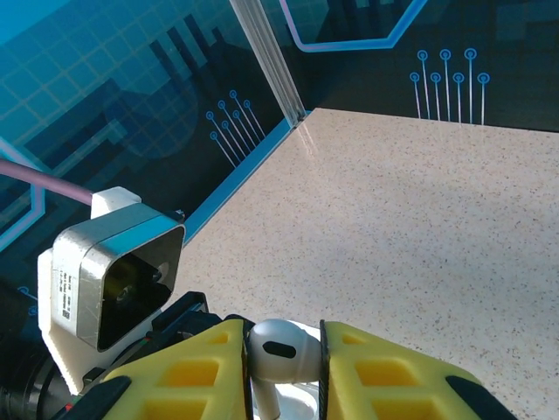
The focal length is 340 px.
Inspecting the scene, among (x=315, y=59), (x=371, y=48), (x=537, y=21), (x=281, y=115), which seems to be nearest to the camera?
(x=537, y=21)

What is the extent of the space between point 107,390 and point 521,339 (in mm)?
419

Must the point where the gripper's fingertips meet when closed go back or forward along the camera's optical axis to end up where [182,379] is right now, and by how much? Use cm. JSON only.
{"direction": "back", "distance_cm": 2.3}

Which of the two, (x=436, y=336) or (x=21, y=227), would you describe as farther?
(x=21, y=227)

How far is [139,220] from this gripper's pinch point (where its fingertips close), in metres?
0.07

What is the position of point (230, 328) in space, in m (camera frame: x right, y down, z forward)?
(-0.012, 0.028, 0.084)

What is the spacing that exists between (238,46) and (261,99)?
0.13 m

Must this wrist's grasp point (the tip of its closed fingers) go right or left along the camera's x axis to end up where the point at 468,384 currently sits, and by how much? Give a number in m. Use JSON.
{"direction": "right", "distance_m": 0.031}

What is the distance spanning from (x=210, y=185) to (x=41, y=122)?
13.18 inches

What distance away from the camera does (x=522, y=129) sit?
52.9 centimetres

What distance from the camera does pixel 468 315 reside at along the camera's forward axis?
0.39 m

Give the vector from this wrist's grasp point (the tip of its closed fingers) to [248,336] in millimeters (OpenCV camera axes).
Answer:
(-9, -5, -11)

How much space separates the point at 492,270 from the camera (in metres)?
0.41

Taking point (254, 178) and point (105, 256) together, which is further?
point (254, 178)

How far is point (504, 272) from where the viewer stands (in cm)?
40.3

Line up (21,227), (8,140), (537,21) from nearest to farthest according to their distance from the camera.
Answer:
1. (537,21)
2. (8,140)
3. (21,227)

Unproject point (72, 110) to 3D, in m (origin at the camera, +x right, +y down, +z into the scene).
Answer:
(-0.339, -0.167, 0.550)

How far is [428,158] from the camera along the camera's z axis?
0.57m

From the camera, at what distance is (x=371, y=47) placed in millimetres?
604

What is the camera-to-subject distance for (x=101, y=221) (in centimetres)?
12.0

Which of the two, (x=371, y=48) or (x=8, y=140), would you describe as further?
(x=371, y=48)

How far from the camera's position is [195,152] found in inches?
28.49

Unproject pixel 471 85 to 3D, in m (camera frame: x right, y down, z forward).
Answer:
(0.301, -0.202, 0.535)

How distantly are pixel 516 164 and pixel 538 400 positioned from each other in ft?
1.04

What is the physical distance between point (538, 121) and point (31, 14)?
0.76m

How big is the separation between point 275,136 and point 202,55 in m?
0.25

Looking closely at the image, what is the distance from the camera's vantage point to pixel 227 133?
0.77 meters
